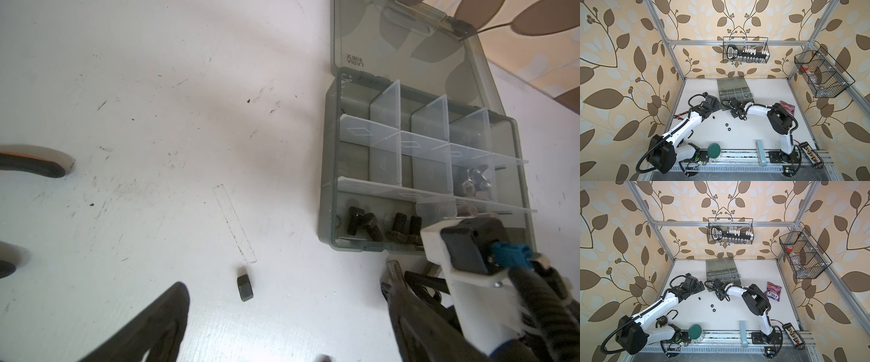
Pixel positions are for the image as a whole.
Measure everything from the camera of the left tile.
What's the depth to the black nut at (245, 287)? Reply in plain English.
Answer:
Somewhere near 201 mm.
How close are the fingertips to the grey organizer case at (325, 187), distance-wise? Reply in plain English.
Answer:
About 156 mm from the grey organizer case at (325, 187).
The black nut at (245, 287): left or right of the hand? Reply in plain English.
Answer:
Left, that's it.
